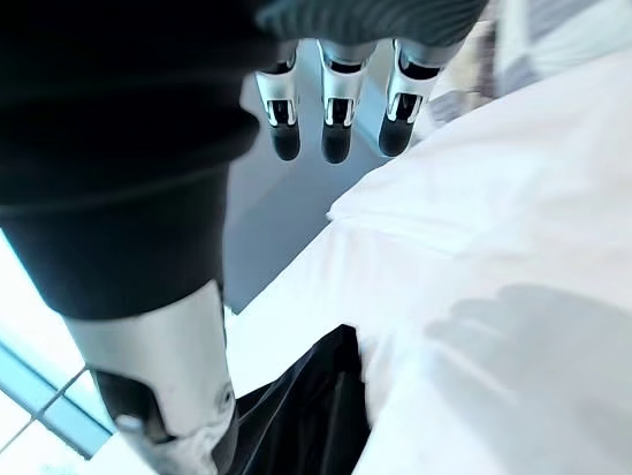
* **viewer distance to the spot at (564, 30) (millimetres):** 352
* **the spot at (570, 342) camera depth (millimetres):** 143
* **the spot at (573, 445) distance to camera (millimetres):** 120
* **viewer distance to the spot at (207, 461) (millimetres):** 84
